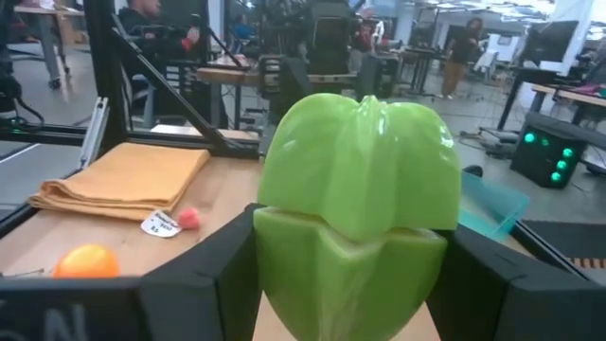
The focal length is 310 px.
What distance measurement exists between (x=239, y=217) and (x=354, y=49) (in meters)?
0.393

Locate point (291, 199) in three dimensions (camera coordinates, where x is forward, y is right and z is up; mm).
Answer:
(82, -3, -9)

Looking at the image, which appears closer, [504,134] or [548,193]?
[548,193]

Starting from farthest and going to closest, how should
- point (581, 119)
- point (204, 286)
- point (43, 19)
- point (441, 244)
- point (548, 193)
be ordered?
point (43, 19) > point (581, 119) > point (548, 193) > point (441, 244) > point (204, 286)

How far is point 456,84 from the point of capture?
4.376 m

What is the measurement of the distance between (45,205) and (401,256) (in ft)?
1.704

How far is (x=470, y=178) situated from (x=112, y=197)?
58.4cm

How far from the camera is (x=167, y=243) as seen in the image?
15.57 inches

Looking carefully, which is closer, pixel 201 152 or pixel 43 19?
pixel 201 152

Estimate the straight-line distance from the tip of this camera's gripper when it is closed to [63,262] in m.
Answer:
0.289

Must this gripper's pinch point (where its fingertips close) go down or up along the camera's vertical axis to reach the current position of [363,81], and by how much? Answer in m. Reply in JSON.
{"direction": "up", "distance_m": 0.132}

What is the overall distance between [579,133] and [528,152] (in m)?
0.379

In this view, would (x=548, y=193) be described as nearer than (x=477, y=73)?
Yes

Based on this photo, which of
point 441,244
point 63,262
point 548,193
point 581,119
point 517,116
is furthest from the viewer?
point 517,116

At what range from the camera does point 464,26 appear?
13.703 feet

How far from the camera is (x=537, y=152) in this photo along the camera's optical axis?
275.8cm

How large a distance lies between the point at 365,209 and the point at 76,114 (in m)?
3.735

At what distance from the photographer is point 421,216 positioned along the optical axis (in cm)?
7.7

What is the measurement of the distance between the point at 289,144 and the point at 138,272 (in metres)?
0.346

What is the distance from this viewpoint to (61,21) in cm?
413.6

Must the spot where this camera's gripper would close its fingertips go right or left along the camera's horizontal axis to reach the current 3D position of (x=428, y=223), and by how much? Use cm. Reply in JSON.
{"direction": "right", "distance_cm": 2.1}

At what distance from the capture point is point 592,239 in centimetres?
197.2

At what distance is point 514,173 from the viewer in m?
2.884

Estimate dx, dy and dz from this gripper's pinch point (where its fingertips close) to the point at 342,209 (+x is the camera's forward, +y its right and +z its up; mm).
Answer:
(-33, -1, 8)

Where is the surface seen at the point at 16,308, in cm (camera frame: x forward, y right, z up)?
(3.5, -3.3, -1.6)

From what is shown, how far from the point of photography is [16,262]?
0.341 m

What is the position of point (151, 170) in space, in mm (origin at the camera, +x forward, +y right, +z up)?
(538, -266, -5)
